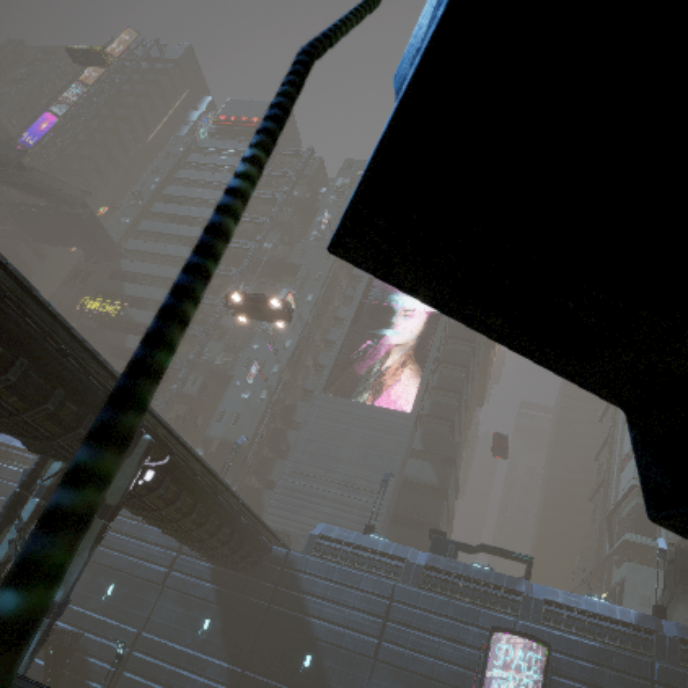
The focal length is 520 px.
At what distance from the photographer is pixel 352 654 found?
77.1 ft

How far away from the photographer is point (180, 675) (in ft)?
79.2

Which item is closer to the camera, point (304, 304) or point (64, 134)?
point (304, 304)

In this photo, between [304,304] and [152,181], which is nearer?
[304,304]

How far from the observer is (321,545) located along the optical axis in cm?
2749

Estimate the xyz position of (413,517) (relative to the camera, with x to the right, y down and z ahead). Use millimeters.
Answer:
(5692, 14259, 40813)

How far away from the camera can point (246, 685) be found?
23326mm

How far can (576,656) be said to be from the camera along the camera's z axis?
2162 centimetres

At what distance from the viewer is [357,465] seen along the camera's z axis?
135ft

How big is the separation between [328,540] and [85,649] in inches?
530

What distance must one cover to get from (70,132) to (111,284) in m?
31.3

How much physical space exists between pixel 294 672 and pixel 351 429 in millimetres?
21728

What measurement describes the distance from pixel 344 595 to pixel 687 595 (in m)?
19.6

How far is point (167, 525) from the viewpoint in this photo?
20.4 meters

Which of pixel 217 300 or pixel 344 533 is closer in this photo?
pixel 344 533

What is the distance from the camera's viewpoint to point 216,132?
7101 centimetres

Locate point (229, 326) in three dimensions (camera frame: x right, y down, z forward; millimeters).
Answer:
(-11618, -1398, 54674)

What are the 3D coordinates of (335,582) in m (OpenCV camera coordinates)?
(-0.44, 12.39, 25.66)

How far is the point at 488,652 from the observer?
21.9 m

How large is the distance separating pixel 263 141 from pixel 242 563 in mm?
27385

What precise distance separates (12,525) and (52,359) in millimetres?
6873

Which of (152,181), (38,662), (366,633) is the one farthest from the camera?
(152,181)

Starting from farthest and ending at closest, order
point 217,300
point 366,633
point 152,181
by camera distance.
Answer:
point 152,181 → point 217,300 → point 366,633
